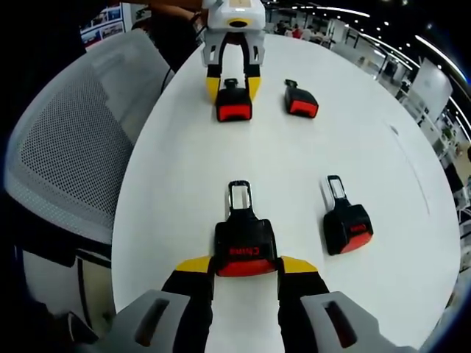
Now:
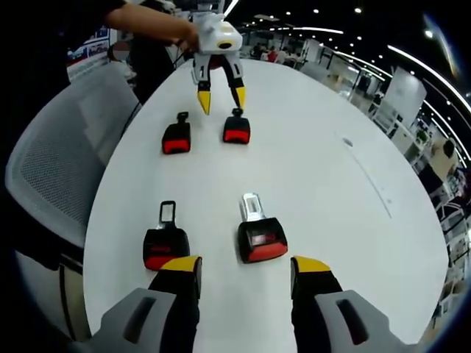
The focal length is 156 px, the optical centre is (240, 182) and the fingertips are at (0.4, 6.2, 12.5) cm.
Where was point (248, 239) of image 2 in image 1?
[342, 229]
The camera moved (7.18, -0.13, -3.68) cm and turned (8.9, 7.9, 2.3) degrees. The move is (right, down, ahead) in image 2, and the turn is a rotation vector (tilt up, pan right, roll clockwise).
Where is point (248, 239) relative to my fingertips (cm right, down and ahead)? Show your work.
In image 1: (342, 229)
Lens distortion: too large to triangulate
Depth ≈ 15.8 cm
Right of the camera ≈ 0.8 cm
Down from the camera ≈ 6.1 cm
From the fingertips = (right, down, depth) − fingertips = (0.8, 6.1, 15.8) − (0.4, 6.2, 12.5) = (0.4, -0.1, 3.3) cm
Would closing now pinch that exact spot? no
